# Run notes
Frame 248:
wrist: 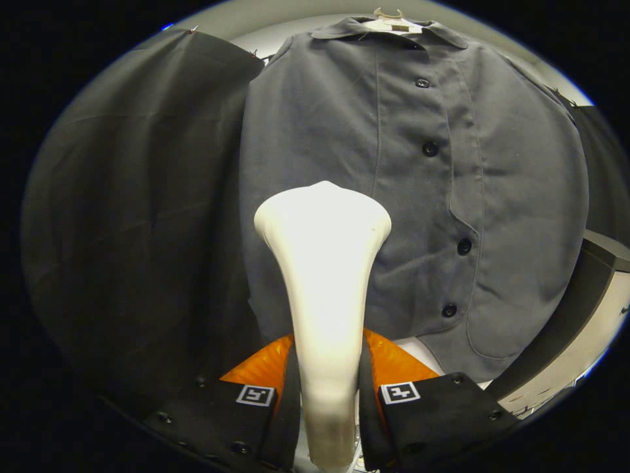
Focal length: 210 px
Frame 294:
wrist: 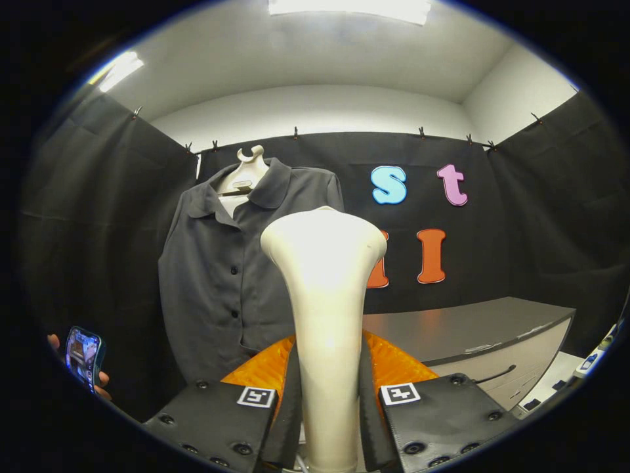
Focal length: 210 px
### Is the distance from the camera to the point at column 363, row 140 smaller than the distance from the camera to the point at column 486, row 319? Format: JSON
{"value": false}

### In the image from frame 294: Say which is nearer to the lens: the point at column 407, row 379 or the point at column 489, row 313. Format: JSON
{"value": "point at column 407, row 379"}

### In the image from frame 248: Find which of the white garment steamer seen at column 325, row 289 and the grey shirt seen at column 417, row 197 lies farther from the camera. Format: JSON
{"value": "grey shirt"}

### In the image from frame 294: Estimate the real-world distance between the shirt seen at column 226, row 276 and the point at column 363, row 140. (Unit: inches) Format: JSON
{"value_in": 46.7}

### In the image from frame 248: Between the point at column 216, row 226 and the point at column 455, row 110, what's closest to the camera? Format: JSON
{"value": "point at column 455, row 110"}

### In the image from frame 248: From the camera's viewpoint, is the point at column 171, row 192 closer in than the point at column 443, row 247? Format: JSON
{"value": false}

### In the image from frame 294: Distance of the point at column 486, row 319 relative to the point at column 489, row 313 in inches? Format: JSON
{"value_in": 2.3}

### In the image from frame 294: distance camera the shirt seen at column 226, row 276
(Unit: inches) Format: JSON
{"value_in": 15.7}

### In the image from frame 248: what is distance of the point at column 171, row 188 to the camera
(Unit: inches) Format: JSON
{"value_in": 21.2}

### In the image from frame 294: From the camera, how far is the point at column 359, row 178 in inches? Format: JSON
{"value_in": 44.2}

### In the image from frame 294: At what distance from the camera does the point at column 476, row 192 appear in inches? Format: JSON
{"value_in": 40.8}

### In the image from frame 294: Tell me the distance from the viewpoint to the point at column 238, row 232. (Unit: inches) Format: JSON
{"value_in": 16.6}

